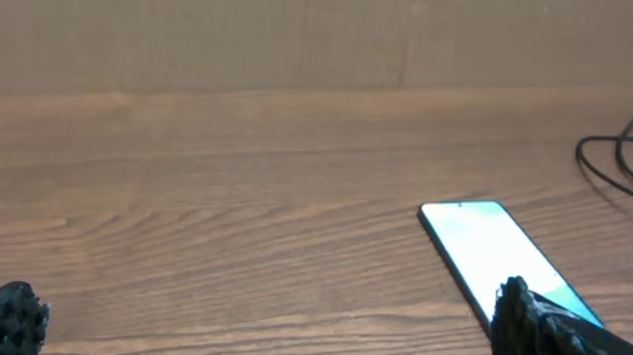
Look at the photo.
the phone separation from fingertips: 12.5 inches
